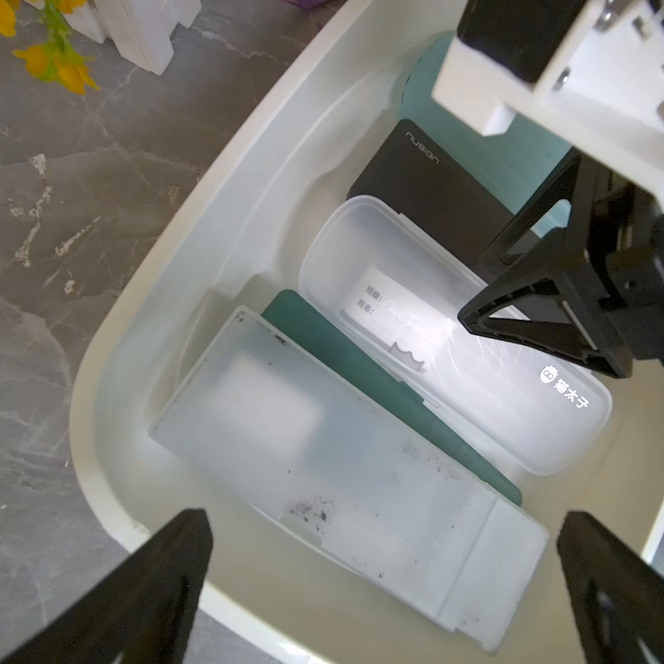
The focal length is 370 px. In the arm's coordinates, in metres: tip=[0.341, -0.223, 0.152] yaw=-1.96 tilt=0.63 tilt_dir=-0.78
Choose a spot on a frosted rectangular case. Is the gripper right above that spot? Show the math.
Frosted rectangular case: at (332, 477)
Where the gripper would land: (328, 450)
Offset right in the picture ≈ 0.003 m
Offset up in the picture ≈ -0.013 m
Picture right, in the arm's axes = (cos(yaw), sin(yaw)) = (cos(-1.96), sin(-1.96)) = (-0.379, -0.925)
Picture up, in the arm's axes = (-sin(yaw), cos(yaw)) = (0.925, -0.379)
Move = offset right × picture right + offset up × picture up = 0.003 × (-0.379, -0.925) + (-0.013) × (0.925, -0.379) = (-0.013, 0.002) m
New position = tip + move = (0.341, -0.223) + (-0.013, 0.002) = (0.328, -0.221) m
Distance to move = √((-0.013)² + 0.002²) = 0.013 m
Lined up (within 0.02 m)? 0.013 < 0.02, so yes
